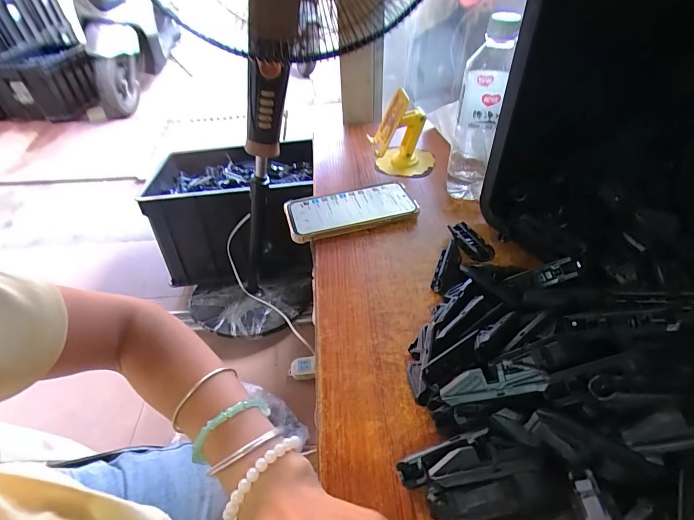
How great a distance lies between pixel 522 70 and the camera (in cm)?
36.3

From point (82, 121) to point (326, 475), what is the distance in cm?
271.9

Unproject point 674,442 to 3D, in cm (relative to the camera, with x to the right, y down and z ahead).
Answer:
(19.3, 10.8, 21.9)

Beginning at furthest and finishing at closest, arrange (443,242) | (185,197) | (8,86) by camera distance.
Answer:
(8,86) > (185,197) > (443,242)

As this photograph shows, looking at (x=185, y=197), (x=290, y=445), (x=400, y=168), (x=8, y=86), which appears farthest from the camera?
(x=8, y=86)

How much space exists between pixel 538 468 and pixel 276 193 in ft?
2.828

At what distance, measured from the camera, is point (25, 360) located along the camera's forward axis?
225 millimetres

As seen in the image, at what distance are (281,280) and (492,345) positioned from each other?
92.6 centimetres

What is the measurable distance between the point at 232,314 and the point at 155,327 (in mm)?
763

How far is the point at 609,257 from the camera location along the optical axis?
361mm

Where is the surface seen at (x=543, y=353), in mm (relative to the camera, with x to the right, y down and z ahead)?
(146, 70, 277)

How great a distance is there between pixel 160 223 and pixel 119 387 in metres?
0.443

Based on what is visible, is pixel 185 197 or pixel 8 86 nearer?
pixel 185 197

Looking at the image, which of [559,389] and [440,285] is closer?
[559,389]

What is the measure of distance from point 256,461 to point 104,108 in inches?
104.50

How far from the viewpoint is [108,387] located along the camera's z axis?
3.119ft

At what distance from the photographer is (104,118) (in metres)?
2.263

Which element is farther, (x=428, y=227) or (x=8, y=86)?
(x=8, y=86)

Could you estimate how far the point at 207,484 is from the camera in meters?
0.383

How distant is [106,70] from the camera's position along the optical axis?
6.561 feet

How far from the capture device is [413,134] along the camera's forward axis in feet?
1.845

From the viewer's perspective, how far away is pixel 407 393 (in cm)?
31.4

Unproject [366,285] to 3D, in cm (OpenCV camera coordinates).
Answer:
(2.1, 2.7, 40.4)
